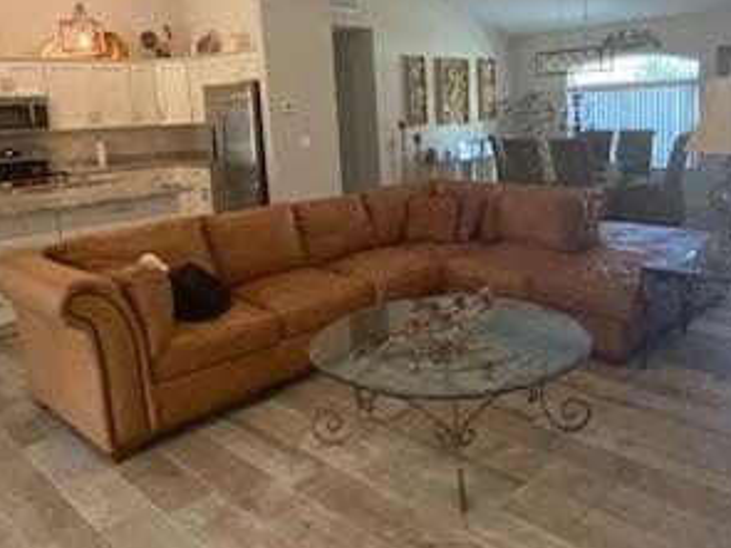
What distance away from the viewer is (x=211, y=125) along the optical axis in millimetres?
7596

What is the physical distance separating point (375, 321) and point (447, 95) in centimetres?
604

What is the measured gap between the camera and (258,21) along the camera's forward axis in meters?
5.92

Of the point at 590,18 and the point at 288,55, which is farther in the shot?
the point at 590,18

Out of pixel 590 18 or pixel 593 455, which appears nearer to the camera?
pixel 593 455

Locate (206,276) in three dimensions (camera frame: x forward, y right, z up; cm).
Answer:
(364, -80, 1)

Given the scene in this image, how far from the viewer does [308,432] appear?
3257mm

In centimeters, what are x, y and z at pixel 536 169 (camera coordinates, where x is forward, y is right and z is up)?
(683, 179, 110)

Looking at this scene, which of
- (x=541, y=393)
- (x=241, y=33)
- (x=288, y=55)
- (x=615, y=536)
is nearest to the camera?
(x=615, y=536)

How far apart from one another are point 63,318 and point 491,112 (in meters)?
7.82

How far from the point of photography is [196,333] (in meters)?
3.36

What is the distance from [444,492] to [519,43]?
28.3 ft

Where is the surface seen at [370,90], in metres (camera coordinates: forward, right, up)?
(7.80, 0.09, 2.17)

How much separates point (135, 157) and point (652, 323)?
6.44m

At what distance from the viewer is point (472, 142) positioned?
9343mm

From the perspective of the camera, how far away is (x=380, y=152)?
806 centimetres

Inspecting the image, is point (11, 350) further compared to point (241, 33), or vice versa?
point (241, 33)

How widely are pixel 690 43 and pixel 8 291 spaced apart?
8093mm

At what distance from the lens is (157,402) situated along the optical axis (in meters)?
3.23

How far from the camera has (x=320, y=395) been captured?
3631 millimetres

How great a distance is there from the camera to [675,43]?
8.25m

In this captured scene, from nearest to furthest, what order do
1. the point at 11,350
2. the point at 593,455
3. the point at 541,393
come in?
the point at 593,455
the point at 541,393
the point at 11,350

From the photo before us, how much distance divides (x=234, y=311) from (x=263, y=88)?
3.08 meters
